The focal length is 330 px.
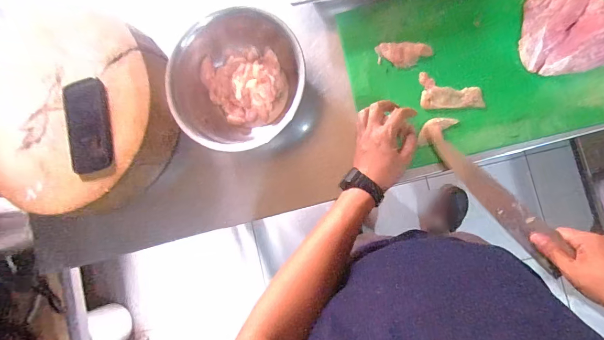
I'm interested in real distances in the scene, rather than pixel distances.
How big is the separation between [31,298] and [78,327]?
0.633 feet

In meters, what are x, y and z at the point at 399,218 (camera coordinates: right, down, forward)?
(0.419, 0.203, 1.400)

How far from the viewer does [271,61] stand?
1.988 ft

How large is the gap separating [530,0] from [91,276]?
5.426 ft

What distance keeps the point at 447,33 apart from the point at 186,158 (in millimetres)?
525

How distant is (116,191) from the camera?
2.012 ft

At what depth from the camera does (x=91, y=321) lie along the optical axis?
1391mm

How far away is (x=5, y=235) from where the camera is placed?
1288mm

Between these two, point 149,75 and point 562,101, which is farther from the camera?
point 149,75

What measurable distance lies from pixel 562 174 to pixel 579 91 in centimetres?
96.5

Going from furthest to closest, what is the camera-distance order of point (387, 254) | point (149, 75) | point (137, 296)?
point (137, 296), point (149, 75), point (387, 254)

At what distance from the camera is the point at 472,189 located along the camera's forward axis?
510 millimetres

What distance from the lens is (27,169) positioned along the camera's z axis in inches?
25.24

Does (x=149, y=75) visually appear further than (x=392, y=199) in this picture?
No

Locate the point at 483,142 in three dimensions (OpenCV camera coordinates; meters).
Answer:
(0.301, -0.046, 0.533)

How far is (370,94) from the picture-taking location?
1.873 feet

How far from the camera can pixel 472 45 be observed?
53.8cm

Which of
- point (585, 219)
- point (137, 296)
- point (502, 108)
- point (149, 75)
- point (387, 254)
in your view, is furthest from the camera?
point (137, 296)

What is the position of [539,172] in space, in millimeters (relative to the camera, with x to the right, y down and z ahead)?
(933, 10, 1252)

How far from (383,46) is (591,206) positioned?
1150 millimetres

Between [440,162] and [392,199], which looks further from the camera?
[392,199]

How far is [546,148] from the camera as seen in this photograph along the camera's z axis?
4.087 ft

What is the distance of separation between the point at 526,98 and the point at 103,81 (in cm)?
71.4
